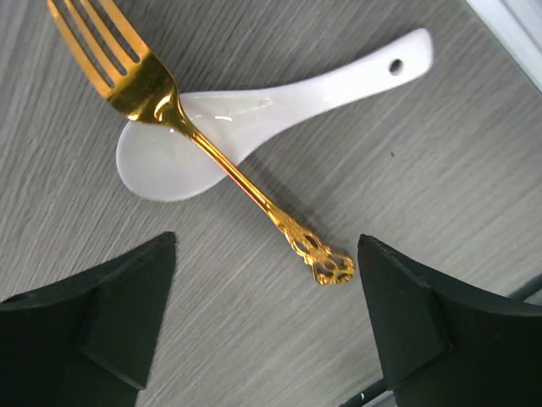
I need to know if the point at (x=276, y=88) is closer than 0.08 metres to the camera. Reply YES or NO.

NO

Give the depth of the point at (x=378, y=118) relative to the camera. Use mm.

154 millimetres

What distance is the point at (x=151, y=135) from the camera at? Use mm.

153 millimetres

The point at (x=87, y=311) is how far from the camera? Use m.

0.079 metres

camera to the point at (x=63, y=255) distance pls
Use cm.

18.9 centimetres

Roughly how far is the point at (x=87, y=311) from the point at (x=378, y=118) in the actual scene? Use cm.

13.7 centimetres

